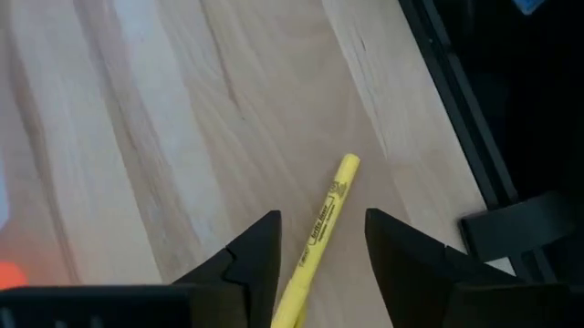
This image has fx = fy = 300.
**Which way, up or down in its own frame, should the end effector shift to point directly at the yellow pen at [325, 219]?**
Down.

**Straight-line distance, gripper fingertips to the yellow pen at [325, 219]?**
About 4.1 cm.

